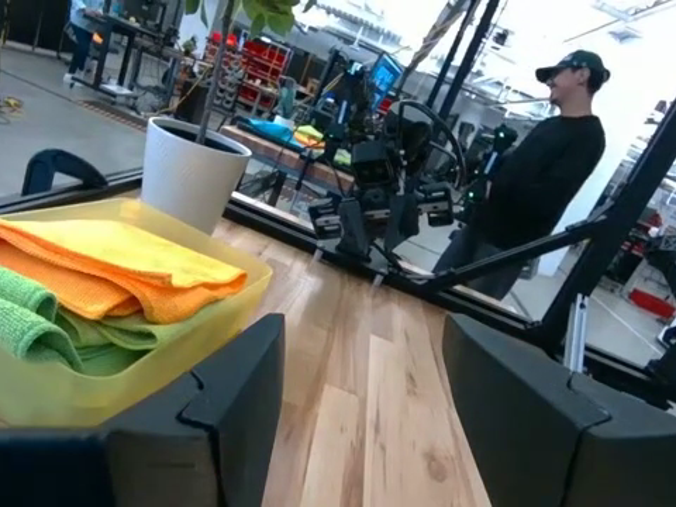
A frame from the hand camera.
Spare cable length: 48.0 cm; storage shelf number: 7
### Guess how far pixel (123, 386) is from the lens. Report lengths in centimetres.
The camera is 25.8 centimeters from pixel (123, 386).

### How much more depth does pixel (331, 31) have than the orange towel seen at (102, 261), in centimetres?
Looks like 367.4 centimeters.

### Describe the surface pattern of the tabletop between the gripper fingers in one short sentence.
It has light wood planks with visible grain and a few darker streaks and knots.

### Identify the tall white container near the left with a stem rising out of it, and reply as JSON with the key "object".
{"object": "plant pot"}

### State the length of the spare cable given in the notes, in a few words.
48.0 cm

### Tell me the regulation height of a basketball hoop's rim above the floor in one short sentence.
A regulation basketball rim is 10 feet, or about 3.05 metres, above the floor.

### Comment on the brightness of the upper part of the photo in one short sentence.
The upper part is very bright and washed out in places.

